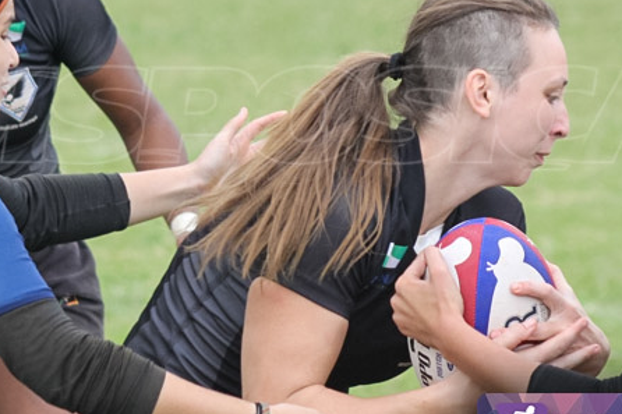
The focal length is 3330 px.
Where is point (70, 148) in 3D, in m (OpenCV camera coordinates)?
(-1.36, -0.33, 18.76)

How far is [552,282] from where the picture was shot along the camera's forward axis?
5.97 m

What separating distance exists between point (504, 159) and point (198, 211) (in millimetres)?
748

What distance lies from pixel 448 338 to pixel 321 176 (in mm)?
430

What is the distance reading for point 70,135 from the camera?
19.2 meters

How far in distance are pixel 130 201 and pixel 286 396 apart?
1.05m

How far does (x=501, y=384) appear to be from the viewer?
5337mm

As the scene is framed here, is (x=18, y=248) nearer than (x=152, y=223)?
Yes

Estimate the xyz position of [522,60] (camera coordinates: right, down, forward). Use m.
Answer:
(0.36, -0.25, 5.71)

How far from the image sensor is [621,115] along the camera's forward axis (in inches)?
831

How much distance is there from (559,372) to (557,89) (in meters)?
0.60

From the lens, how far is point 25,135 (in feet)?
26.6

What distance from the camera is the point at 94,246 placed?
15.0m

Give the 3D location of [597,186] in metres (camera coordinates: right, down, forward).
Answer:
(1.56, -0.11, 18.16)

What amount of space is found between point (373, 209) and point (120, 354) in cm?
63

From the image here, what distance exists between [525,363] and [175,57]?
58.3ft

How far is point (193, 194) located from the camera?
6.57 meters

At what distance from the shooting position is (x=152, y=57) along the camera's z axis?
22997 millimetres

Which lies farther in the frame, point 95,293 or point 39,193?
point 95,293

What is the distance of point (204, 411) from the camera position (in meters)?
5.10

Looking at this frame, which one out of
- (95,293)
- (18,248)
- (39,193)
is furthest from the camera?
(95,293)

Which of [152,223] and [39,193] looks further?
[152,223]

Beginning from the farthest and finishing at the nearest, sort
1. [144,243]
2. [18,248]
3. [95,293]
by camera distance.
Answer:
[144,243]
[95,293]
[18,248]
